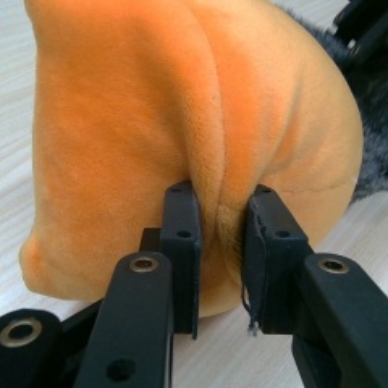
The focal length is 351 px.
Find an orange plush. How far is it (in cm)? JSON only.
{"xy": [184, 122], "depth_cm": 9.2}
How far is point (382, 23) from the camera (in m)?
0.161
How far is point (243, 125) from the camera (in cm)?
9.2
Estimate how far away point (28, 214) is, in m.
0.186
